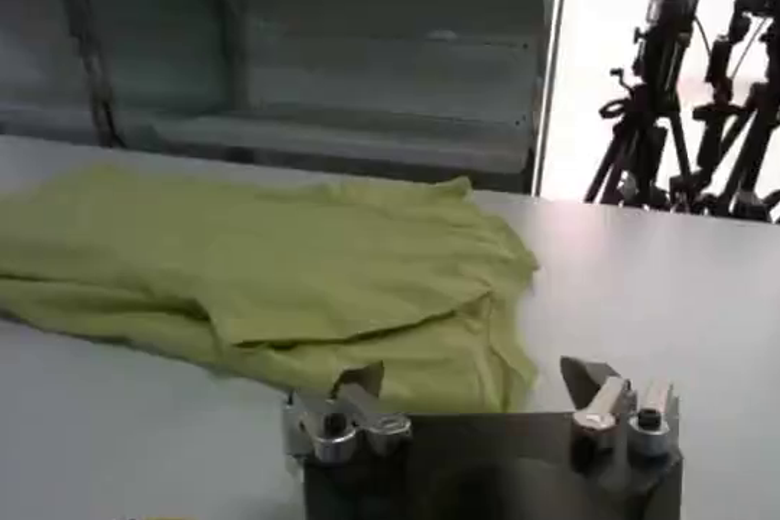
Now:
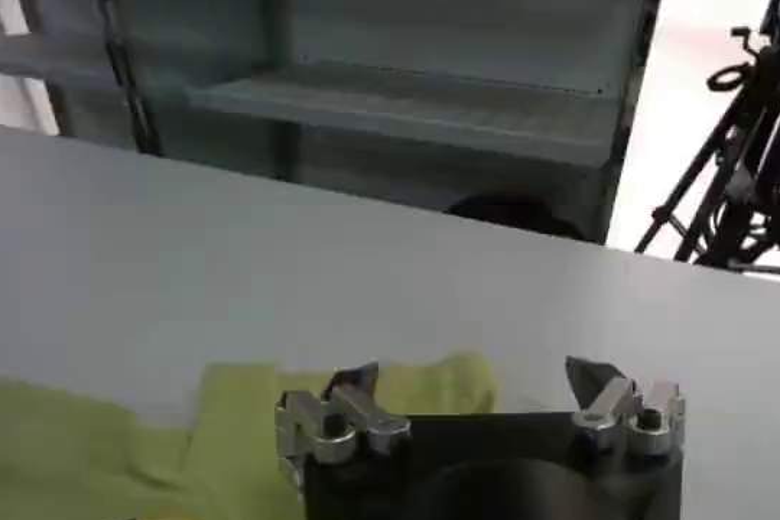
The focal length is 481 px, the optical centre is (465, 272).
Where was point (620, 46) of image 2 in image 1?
[530, 86]
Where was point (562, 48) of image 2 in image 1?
[484, 88]
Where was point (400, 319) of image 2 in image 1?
[385, 223]
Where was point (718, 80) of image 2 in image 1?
[608, 109]
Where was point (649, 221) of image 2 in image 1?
hidden
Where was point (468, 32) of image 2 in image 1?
[405, 76]
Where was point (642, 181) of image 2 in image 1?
[557, 195]
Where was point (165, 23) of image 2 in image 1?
[138, 68]
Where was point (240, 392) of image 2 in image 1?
[293, 251]
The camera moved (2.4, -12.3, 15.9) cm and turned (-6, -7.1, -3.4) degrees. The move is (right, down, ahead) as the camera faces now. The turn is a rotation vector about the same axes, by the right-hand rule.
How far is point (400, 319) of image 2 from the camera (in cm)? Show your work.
In image 1: (385, 223)
Lens distortion: small
Without the rotation = (385, 223) rotated by (6, 7.1, 3.4) degrees = (449, 169)
Parallax in y = 169 - 319 = -150 px
Pixels from centre = 169 - 272 = -103 px
Depth = (focal length × move down - pixels from centre × move ahead) / parallax = (481 × (-12.3) - (-103) × 15.9) / (-150) = (-5916.3 - (-1637.7)) / (-150) = -4278.6 / (-150) = 28.5 cm
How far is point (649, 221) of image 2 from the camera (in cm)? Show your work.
In image 1: hidden, so can't triangulate
Estimated depth ≈ 123.3 cm
